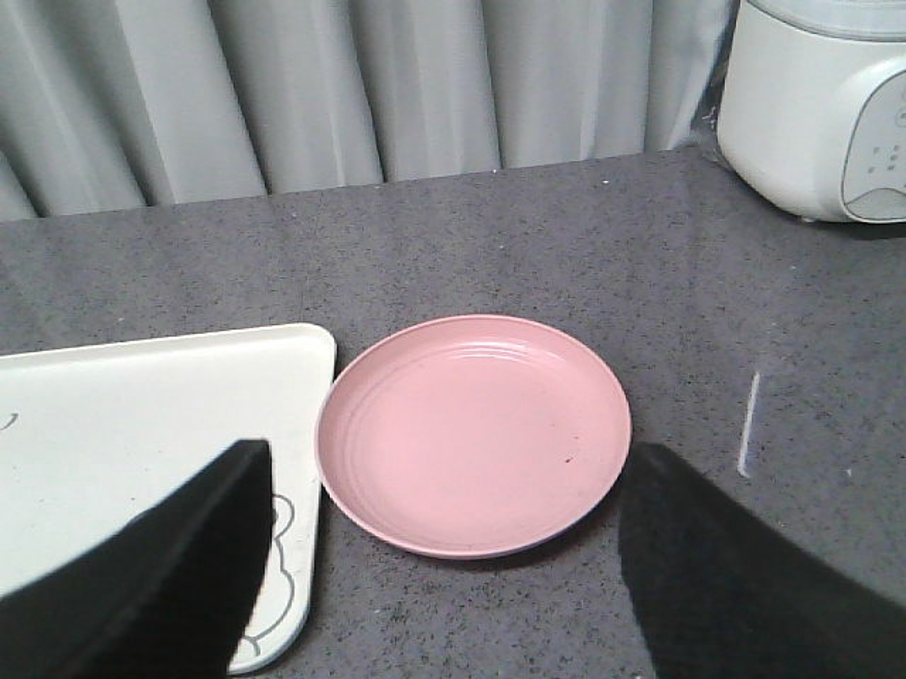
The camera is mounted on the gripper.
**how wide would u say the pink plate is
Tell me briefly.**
Close to 7.6 in.

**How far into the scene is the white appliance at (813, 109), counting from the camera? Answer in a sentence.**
The camera is 21.6 in from the white appliance at (813, 109).

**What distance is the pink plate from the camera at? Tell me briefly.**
Depth: 18.1 in.

